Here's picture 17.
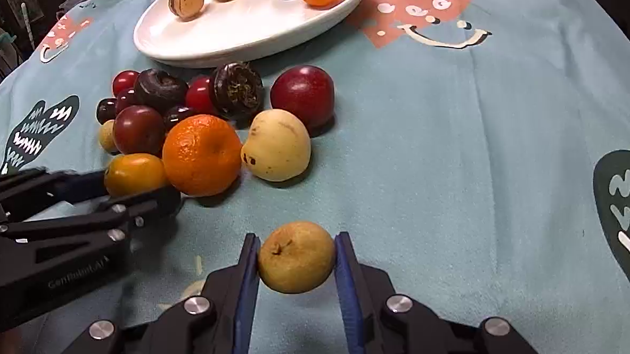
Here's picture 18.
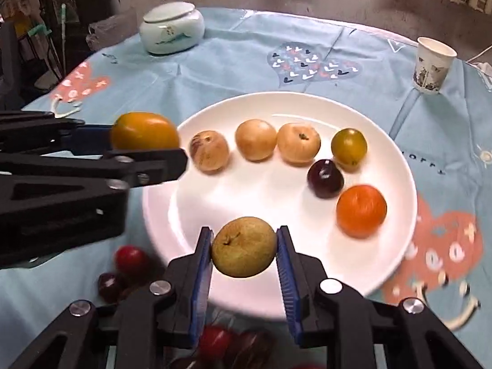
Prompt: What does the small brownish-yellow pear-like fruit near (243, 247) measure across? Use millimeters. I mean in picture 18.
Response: around 25 millimeters

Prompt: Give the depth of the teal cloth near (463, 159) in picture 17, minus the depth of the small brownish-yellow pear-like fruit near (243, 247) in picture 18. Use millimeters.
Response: 65 millimeters

